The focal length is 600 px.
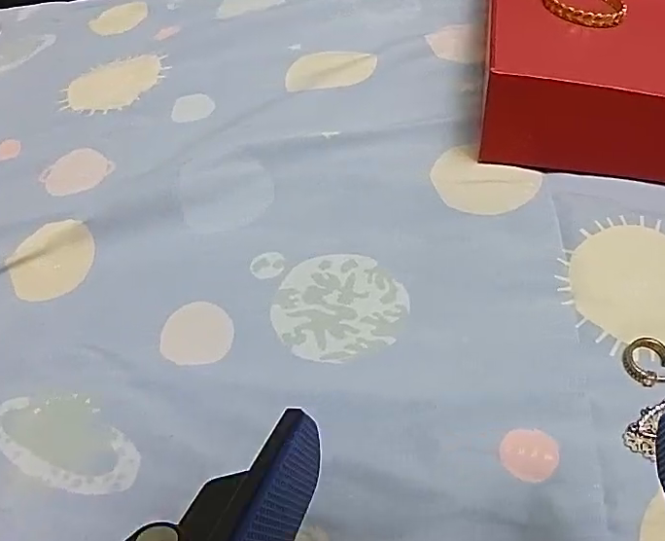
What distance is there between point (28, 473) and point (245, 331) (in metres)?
0.100

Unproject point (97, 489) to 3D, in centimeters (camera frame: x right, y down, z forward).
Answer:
(-8.4, 7.2, 18.7)

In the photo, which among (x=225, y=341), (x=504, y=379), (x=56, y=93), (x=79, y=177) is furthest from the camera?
(x=56, y=93)

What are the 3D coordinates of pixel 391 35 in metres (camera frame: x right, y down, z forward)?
(0.030, -0.140, 0.341)

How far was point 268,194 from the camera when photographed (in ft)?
0.871

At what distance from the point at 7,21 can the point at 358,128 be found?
1.197 ft

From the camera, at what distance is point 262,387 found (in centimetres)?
20.6

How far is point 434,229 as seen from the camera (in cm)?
24.2

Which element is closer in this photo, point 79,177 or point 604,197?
point 604,197

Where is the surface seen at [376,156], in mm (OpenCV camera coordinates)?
(19, -52, 274)

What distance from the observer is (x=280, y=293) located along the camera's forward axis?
23.1cm

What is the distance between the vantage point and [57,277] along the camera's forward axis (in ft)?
0.812

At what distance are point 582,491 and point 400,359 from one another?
76 millimetres

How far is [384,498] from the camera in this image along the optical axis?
0.580 feet

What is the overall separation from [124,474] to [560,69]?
295 mm

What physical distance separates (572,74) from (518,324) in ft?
0.577

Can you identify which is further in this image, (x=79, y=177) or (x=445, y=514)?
(x=79, y=177)

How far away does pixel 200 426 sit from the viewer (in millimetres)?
199

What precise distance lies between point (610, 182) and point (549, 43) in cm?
12.6

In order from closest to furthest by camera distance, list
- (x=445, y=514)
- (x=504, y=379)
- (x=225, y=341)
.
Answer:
(x=445, y=514) < (x=504, y=379) < (x=225, y=341)

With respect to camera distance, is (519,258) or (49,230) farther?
(49,230)

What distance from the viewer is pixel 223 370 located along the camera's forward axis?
212 millimetres

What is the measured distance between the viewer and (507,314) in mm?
213
